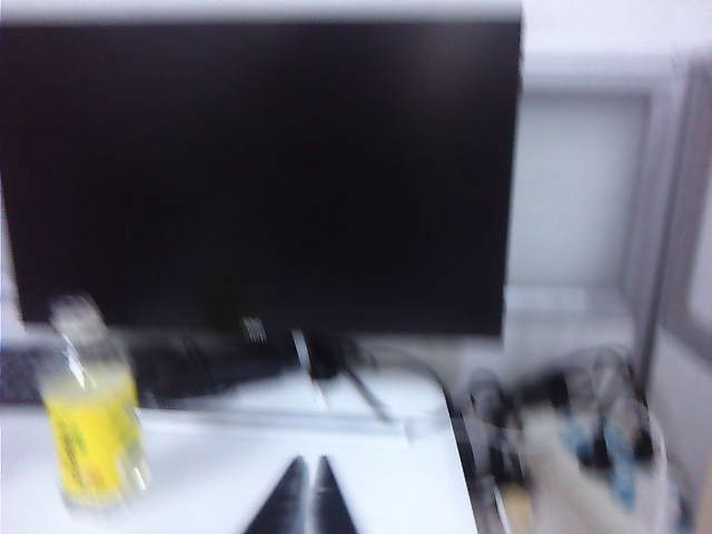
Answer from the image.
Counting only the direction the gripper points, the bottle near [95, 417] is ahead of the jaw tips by 20.4 cm.
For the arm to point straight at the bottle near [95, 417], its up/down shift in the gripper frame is 22.0 cm down.
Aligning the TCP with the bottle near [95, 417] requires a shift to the left.
